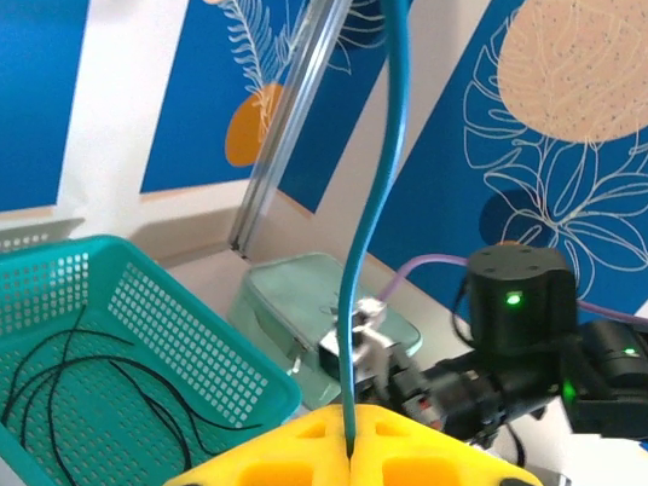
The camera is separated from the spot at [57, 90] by 53.2cm.
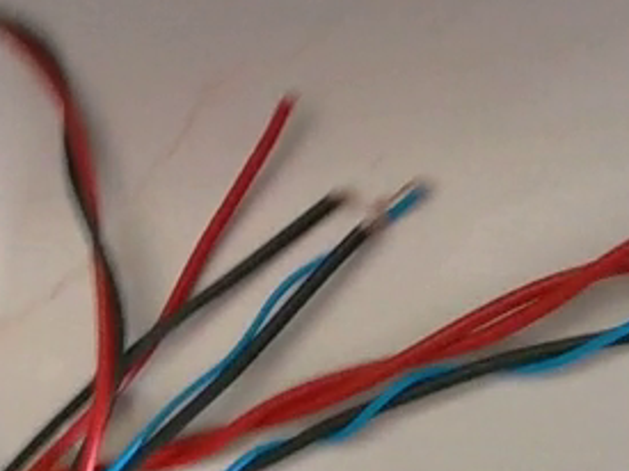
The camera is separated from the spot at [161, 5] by 20.1cm.
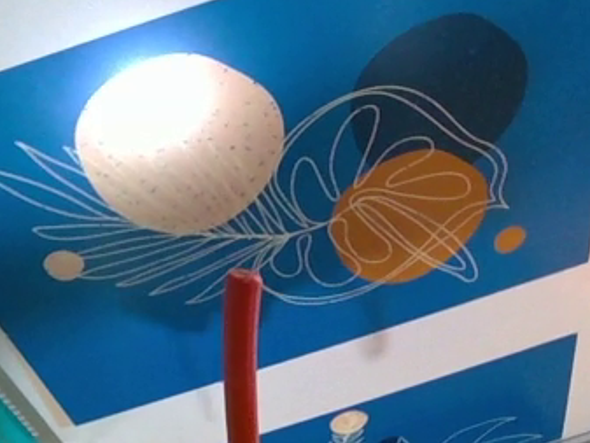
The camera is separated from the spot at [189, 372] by 74.9cm.
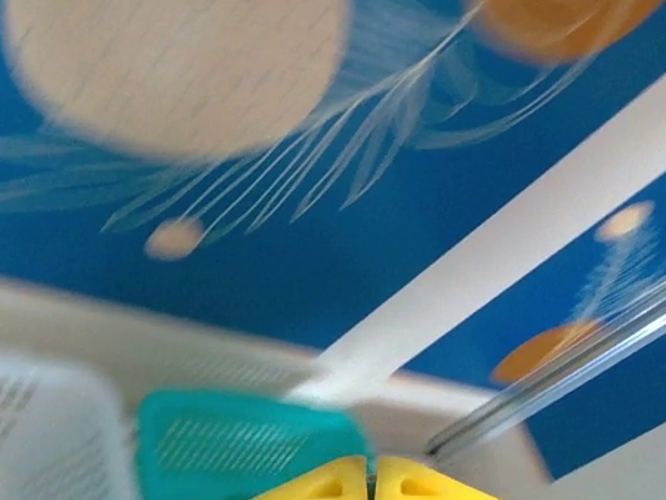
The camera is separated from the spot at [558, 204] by 53.1cm.
